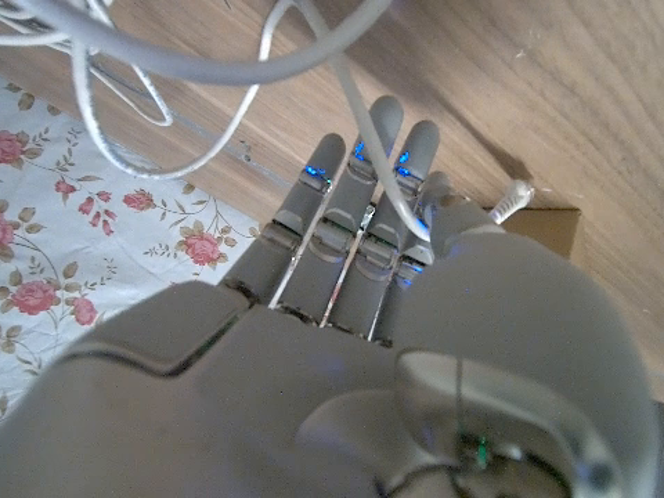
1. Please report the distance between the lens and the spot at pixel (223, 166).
41.8 centimeters
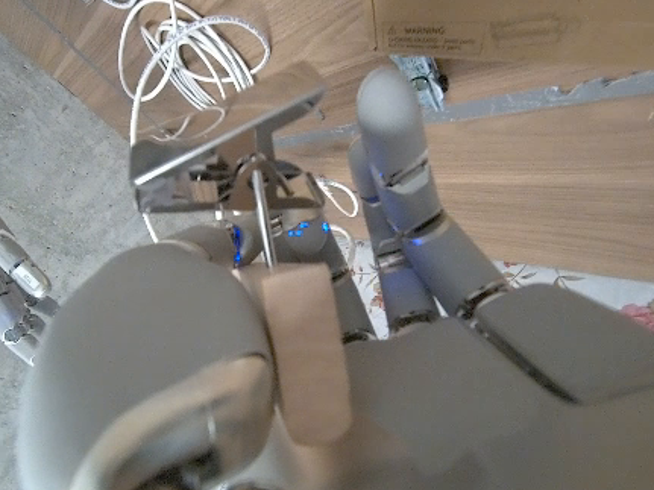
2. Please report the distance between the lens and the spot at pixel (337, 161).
49.1 centimeters
